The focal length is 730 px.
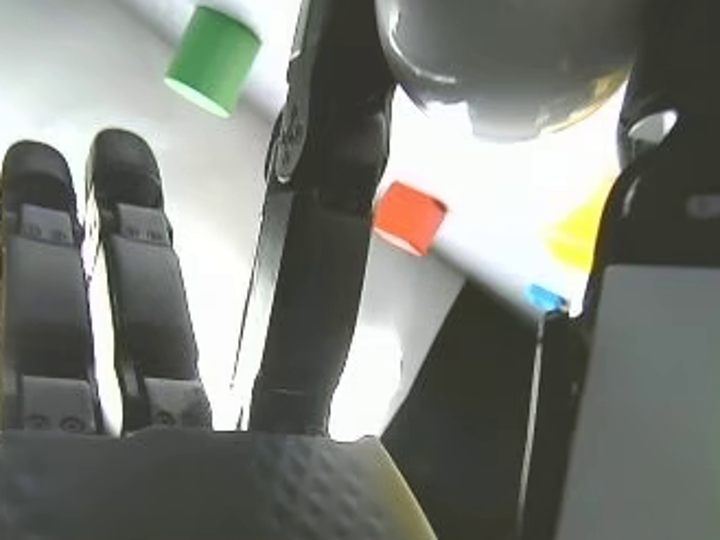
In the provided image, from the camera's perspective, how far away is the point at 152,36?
45.2 centimetres

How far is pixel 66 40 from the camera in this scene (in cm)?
41.6

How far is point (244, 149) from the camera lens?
1.758 ft

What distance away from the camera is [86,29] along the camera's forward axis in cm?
42.3

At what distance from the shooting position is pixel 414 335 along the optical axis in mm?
774

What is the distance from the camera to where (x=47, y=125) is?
0.421m
